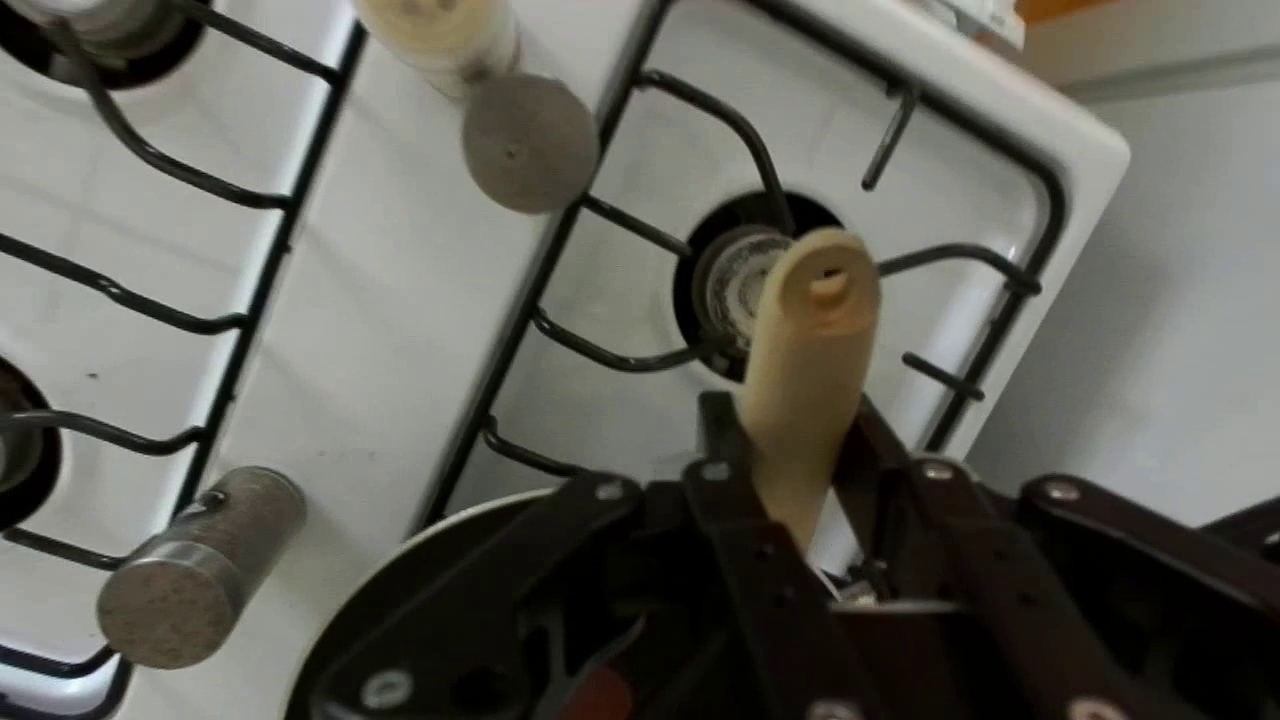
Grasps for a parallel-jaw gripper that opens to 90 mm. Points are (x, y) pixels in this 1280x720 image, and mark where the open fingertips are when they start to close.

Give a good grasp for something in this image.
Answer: [[627, 279], [671, 182]]

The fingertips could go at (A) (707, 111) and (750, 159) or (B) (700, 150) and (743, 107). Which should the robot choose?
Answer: B

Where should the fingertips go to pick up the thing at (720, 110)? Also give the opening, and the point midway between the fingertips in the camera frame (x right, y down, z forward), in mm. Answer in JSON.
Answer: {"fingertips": [[705, 159], [752, 112]], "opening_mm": 30, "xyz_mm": [39, -105, 339]}

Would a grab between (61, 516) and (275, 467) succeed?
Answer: No

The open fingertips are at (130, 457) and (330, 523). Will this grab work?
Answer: No

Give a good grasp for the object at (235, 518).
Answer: [[122, 523], [275, 616]]

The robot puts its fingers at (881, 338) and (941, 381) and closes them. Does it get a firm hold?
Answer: No

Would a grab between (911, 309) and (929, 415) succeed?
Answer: Yes

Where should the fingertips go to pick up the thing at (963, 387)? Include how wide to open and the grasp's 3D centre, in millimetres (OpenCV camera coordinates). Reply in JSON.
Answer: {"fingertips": [[907, 387], [934, 341]], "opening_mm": 28, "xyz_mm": [144, 1, 383]}

